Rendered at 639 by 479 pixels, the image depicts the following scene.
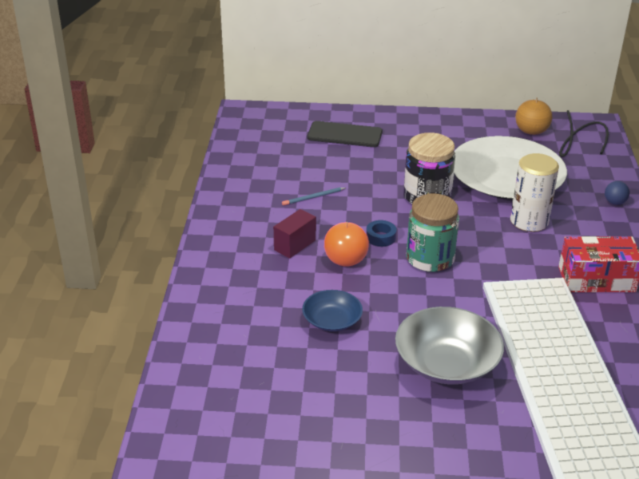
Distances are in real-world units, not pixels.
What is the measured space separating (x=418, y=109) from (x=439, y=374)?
77.8 centimetres

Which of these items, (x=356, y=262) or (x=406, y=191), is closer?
(x=356, y=262)

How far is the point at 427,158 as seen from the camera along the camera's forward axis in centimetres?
166.4

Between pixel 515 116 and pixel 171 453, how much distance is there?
102.1 cm

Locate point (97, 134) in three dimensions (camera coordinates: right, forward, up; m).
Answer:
(-0.858, 3.767, 0.405)

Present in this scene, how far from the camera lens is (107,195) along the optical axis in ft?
11.264

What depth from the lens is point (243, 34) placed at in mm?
2080

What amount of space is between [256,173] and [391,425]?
2.162 feet

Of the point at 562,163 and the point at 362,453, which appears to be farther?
the point at 562,163

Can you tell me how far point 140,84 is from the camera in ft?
13.455

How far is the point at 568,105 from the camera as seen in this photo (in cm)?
213.4

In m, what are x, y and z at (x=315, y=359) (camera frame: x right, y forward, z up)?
(-0.006, 1.416, -0.174)

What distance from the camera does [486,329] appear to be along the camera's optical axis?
1.422m

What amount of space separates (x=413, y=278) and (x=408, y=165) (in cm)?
23.0

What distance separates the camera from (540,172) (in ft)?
5.254

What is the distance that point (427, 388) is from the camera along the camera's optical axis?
1372mm

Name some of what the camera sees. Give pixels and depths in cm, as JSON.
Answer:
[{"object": "box", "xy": [600, 263], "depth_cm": 151.0}]
